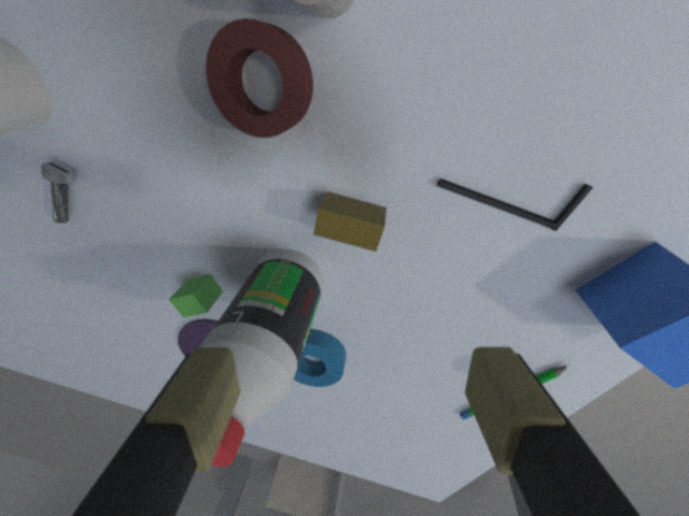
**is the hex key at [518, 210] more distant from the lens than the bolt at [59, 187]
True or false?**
False

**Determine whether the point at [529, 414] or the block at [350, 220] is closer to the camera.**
The point at [529, 414]

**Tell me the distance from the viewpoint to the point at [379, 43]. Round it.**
16cm

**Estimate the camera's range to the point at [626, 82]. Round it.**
15cm

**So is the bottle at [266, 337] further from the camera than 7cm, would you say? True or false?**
True

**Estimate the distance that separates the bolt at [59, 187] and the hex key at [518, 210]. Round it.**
34cm

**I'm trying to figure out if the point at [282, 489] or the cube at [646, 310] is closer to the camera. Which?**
The cube at [646, 310]

